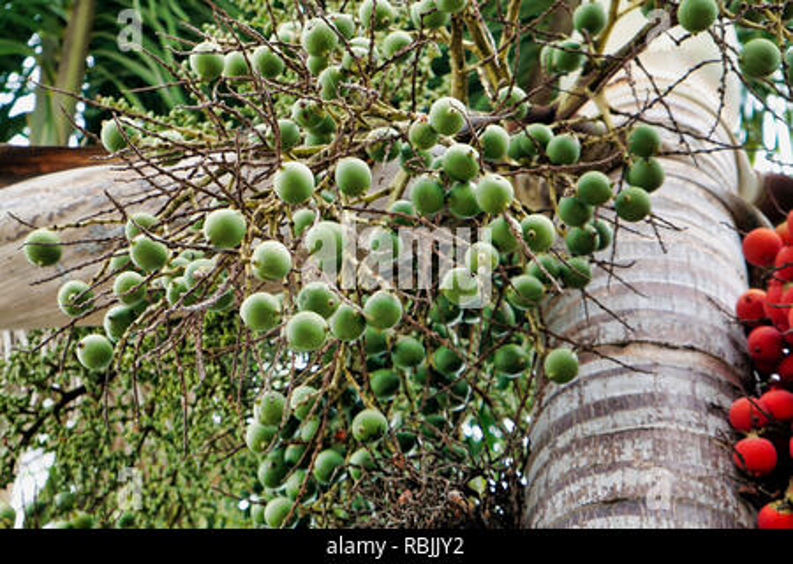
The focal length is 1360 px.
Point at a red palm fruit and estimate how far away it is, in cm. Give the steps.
Pixel: (776, 305)
Edges: (772, 281), (781, 330)
Span in the image = √((781 - 772)² + (330 - 281)²) = 50 px
Real span ≈ 2.5 cm
Depth = focal length · real span / span in the image = 1360 · 2.5 / 50 = 68.0 cm
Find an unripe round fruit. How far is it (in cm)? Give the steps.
Pixel: (326, 244)
Edges: (321, 221), (332, 268)
Span in the image = √((332 - 321)² + (268 - 221)²) = 48 px
Real span ≈ 1.9 cm
Depth = focal length · real span / span in the image = 1360 · 1.9 / 48 = 53.8 cm
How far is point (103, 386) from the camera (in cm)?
80.6
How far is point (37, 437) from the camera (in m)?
0.812
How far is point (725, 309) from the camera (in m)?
0.699
